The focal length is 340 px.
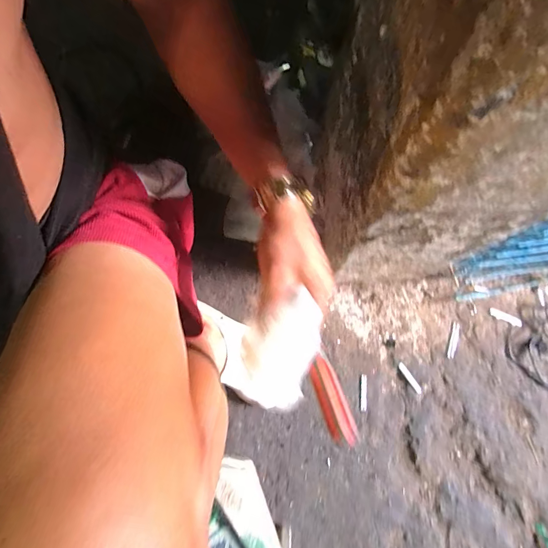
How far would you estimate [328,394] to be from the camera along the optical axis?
0.927 ft

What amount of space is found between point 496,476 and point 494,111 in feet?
2.191

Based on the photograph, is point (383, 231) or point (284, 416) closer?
point (383, 231)

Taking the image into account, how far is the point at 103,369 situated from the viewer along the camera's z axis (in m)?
0.192

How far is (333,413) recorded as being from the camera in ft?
0.911

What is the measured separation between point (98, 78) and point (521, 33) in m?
0.761

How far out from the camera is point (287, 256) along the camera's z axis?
30.3 cm

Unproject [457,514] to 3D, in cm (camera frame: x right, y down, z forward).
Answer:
(32.5, 42.7, 60.4)

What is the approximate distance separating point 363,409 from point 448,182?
0.479 meters

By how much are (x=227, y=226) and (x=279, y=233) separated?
0.425 metres

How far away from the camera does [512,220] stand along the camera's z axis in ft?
1.265

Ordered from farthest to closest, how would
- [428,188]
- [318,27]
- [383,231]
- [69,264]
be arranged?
[318,27], [383,231], [428,188], [69,264]

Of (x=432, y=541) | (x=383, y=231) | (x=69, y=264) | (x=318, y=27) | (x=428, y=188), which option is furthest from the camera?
(x=318, y=27)

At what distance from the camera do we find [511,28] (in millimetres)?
167

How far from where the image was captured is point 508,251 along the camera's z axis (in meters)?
0.550

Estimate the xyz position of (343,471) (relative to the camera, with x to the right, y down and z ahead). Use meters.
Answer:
(0.125, 0.356, 0.615)

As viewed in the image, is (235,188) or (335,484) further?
(235,188)

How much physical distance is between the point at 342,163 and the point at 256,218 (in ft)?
0.750

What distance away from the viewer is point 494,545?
0.592 metres

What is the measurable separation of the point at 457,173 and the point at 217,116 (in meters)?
0.222

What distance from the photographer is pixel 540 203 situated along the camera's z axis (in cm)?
34.1

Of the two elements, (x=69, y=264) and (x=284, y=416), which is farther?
(x=284, y=416)

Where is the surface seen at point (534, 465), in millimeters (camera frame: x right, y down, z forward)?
(468, 344, 612)
